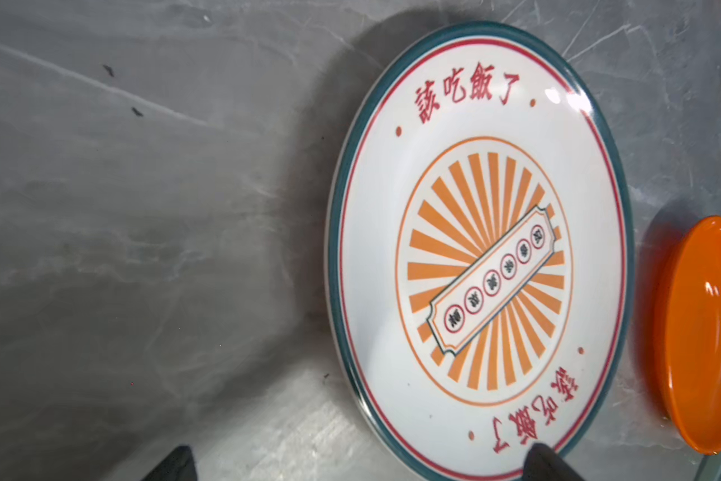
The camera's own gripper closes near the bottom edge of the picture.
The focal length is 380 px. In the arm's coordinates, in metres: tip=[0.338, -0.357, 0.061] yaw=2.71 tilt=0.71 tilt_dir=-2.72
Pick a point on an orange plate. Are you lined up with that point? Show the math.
Orange plate: pixel (708, 295)
Going straight down, the gripper lands at: (303, 411)
Gap right in the picture ≈ 0.314 m
Gap up in the picture ≈ 0.030 m
Picture right, in the arm's axes = (cos(yaw), sin(yaw)) = (cos(2.71), sin(2.71)) = (-0.908, 0.418)
Picture up, in the arm's axes = (-sin(yaw), cos(yaw)) = (-0.418, -0.908)
Move = gap right · picture right + gap up · picture up = 0.314 · (-0.908, 0.418) + 0.030 · (-0.418, -0.908) = (-0.298, 0.104) m
New position = tip + move = (0.338, -0.357) + (-0.298, 0.104) = (0.040, -0.253) m
Length of the move = √((-0.298)² + 0.104²) = 0.316 m
Lined up (within 0.02 m)? 0.316 ≥ 0.02, so no
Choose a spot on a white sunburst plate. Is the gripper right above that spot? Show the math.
White sunburst plate: pixel (482, 232)
Going straight down, the gripper lands at: (303, 411)
Gap right in the picture ≈ 0.081 m
Gap up in the picture ≈ 0.063 m
Picture right, in the arm's axes = (cos(yaw), sin(yaw)) = (cos(2.71), sin(2.71)) = (-0.908, 0.418)
Picture up, in the arm's axes = (-sin(yaw), cos(yaw)) = (-0.418, -0.908)
Move = gap right · picture right + gap up · picture up = 0.081 · (-0.908, 0.418) + 0.063 · (-0.418, -0.908) = (-0.100, -0.023) m
New position = tip + move = (0.338, -0.357) + (-0.100, -0.023) = (0.238, -0.380) m
Length of the move = √((-0.100)² + (-0.023)²) = 0.103 m
Lined up (within 0.02 m)? 0.103 ≥ 0.02, so no
